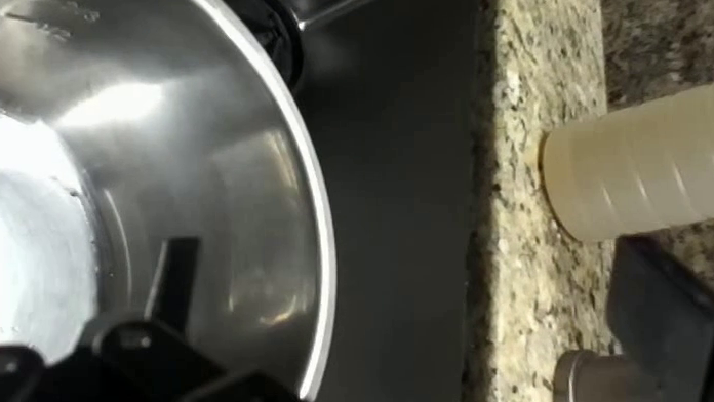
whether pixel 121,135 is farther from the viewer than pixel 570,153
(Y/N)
N

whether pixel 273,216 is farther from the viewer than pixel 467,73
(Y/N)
N

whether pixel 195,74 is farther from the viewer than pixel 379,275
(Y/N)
N

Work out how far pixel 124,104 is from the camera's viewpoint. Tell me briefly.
Close to 31 centimetres.

